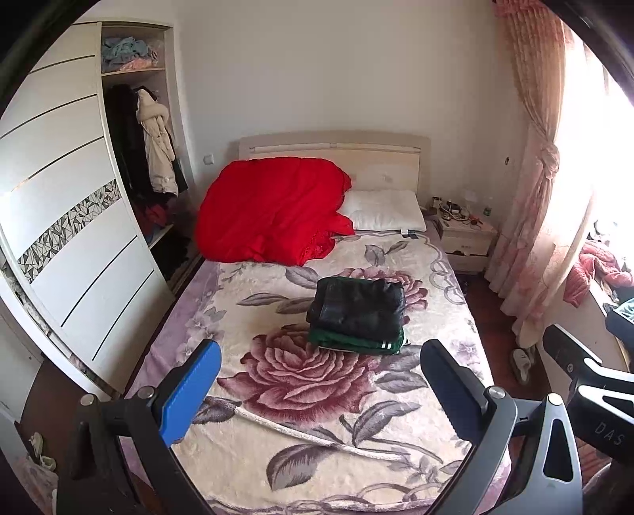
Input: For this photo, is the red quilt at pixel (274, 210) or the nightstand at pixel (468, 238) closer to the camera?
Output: The closer one is the red quilt.
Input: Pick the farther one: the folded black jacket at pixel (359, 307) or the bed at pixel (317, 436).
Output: That would be the folded black jacket.
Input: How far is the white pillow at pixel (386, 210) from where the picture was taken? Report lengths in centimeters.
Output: Approximately 145.3 cm.
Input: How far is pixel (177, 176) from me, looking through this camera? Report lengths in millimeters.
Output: Estimated at 1515 mm.
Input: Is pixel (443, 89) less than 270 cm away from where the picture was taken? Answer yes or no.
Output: yes
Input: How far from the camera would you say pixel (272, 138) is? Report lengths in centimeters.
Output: About 154.6 cm from the camera.
